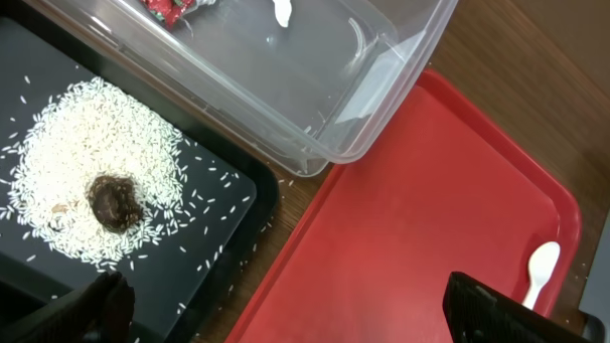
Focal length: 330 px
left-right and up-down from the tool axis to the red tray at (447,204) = right: 7 in, down: 4 in
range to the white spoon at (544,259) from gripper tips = 16 in
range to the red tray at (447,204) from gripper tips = 12 in
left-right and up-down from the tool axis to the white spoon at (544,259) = right: 11 in, down: 7 in
